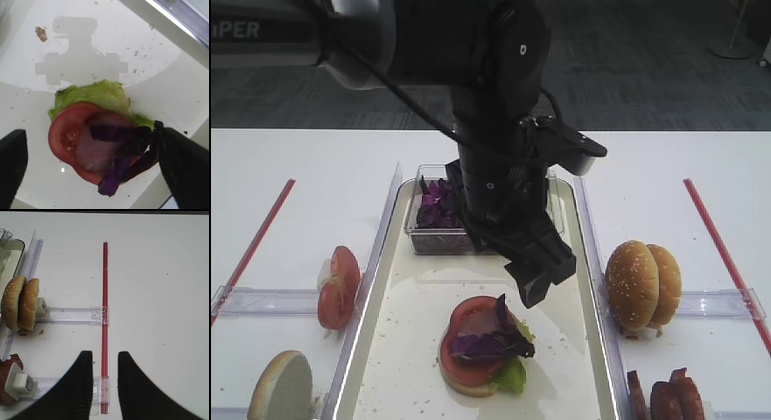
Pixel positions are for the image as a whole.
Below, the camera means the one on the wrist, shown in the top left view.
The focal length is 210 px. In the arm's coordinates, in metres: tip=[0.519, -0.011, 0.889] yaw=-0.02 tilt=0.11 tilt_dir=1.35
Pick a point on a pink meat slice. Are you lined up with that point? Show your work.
Pink meat slice: at (94, 150)
Where the gripper would land: (91, 106)
Gap right in the picture ≈ 0.003 m
Gap up in the picture ≈ -0.037 m
Picture right, in the arm's axes = (cos(yaw), sin(yaw)) = (cos(-0.02), sin(-0.02)) = (1.000, -0.020)
Picture up, in the arm's axes = (-sin(yaw), cos(yaw)) = (0.020, 1.000)
Move = gap right * picture right + gap up * picture up = 0.003 * (1.000, -0.020) + (-0.037) * (0.020, 1.000) = (0.002, -0.037) m
Goal = tip + move = (0.519, -0.011) + (0.002, -0.037) = (0.521, -0.048) m
Length of the move = sqrt(0.002^2 + (-0.037)^2) = 0.037 m
Lined up (within 0.02 m)? 0.037 >= 0.02, so no
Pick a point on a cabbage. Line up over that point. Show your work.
Cabbage: at (126, 150)
Where the gripper would land: (91, 106)
Gap right in the picture ≈ 0.030 m
Gap up in the picture ≈ -0.032 m
Picture right, in the arm's axes = (cos(yaw), sin(yaw)) = (cos(-0.02), sin(-0.02)) = (1.000, -0.020)
Picture up, in the arm's axes = (-sin(yaw), cos(yaw)) = (0.020, 1.000)
Move = gap right * picture right + gap up * picture up = 0.030 * (1.000, -0.020) + (-0.032) * (0.020, 1.000) = (0.029, -0.033) m
Goal = tip + move = (0.519, -0.011) + (0.029, -0.033) = (0.548, -0.044) m
Length of the move = sqrt(0.029^2 + (-0.033)^2) = 0.044 m
Lined up already (within 0.02 m)? 0.044 >= 0.02, so no
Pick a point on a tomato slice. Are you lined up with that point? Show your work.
Tomato slice: at (64, 135)
Where the gripper would land: (91, 106)
Gap right in the picture ≈ -0.023 m
Gap up in the picture ≈ -0.027 m
Picture right, in the arm's axes = (cos(yaw), sin(yaw)) = (cos(-0.02), sin(-0.02)) = (1.000, -0.020)
Picture up, in the arm's axes = (-sin(yaw), cos(yaw)) = (0.020, 1.000)
Move = gap right * picture right + gap up * picture up = -0.023 * (1.000, -0.020) + (-0.027) * (0.020, 1.000) = (-0.024, -0.027) m
Goal = tip + move = (0.519, -0.011) + (-0.024, -0.027) = (0.495, -0.038) m
Length of the move = sqrt((-0.024)^2 + (-0.027)^2) = 0.036 m
Lined up (within 0.02 m)? 0.036 >= 0.02, so no
